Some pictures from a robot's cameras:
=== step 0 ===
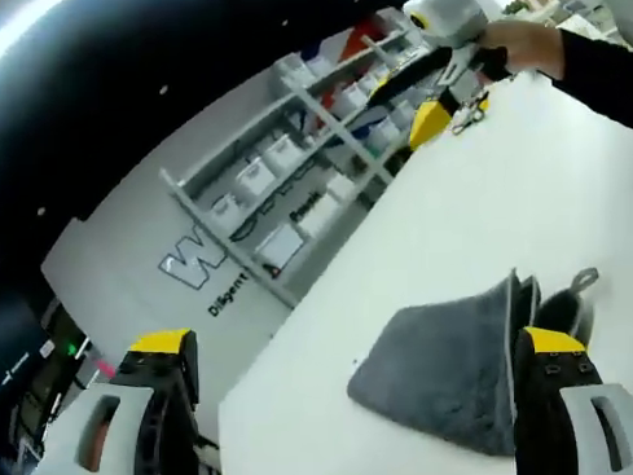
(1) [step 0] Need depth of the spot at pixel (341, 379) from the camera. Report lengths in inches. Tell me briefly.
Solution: 19.1in.
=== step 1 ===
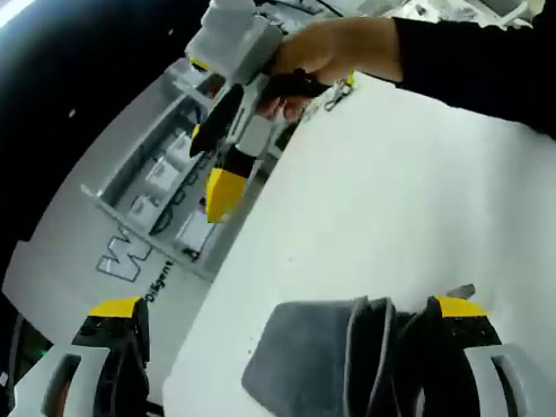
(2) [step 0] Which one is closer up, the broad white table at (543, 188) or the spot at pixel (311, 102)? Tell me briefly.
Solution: Should be the broad white table at (543, 188).
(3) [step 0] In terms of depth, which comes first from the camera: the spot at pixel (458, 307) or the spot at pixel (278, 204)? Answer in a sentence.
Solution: The spot at pixel (458, 307) is nearer.
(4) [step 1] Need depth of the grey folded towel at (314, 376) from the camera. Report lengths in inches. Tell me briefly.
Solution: 9.4in, roughly.
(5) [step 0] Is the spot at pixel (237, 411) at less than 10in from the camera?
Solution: no
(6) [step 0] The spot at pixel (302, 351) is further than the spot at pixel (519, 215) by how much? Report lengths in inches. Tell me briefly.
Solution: Roughly 13.7in.
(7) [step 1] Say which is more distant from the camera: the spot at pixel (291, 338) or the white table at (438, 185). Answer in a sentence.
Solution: The spot at pixel (291, 338) is further away.
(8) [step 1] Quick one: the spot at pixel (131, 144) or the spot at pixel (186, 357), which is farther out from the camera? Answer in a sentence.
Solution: The spot at pixel (131, 144) is further away.
